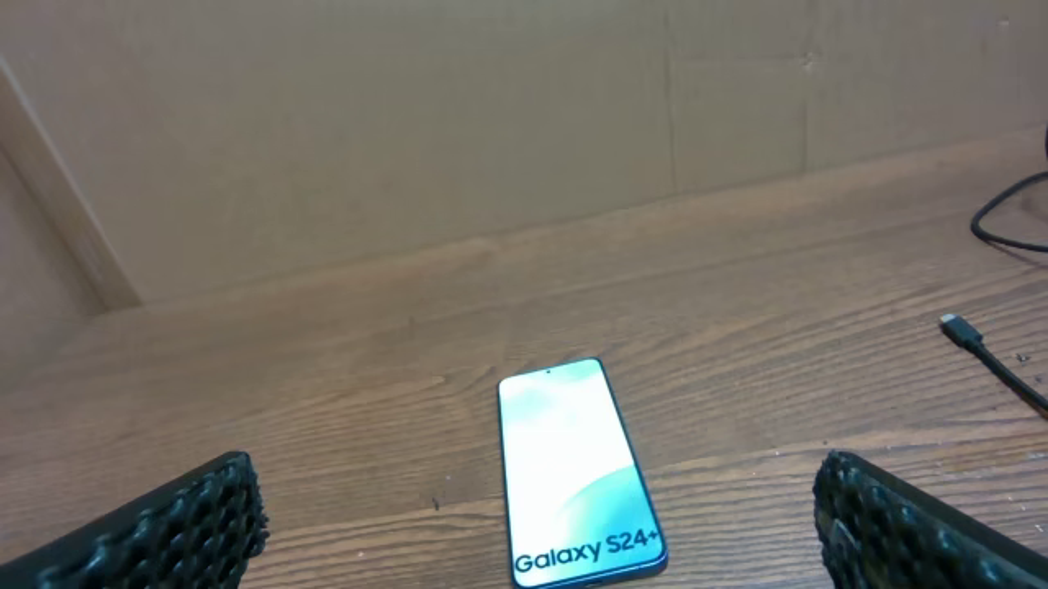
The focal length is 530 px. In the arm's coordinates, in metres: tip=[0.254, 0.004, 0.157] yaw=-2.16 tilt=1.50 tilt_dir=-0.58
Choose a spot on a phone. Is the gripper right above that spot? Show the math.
Phone: at (587, 540)
Where the gripper would land: below the picture
Offset right in the picture ≈ 0.002 m
Offset up in the picture ≈ 0.100 m
Picture right, in the arm's axes = (cos(yaw), sin(yaw)) = (cos(-2.16), sin(-2.16)) = (-0.556, -0.831)
Picture up, in the arm's axes = (-sin(yaw), cos(yaw)) = (0.831, -0.556)
Move = offset right · picture right + offset up · picture up = 0.002 · (-0.556, -0.831) + 0.100 · (0.831, -0.556) = (0.082, -0.057) m
New position = tip + move = (0.254, 0.004) + (0.082, -0.057) = (0.336, -0.053) m
Distance to move = √(0.082² + (-0.057)²) = 0.100 m
Lined up (within 0.02 m)? 0.100 ≥ 0.02, so no
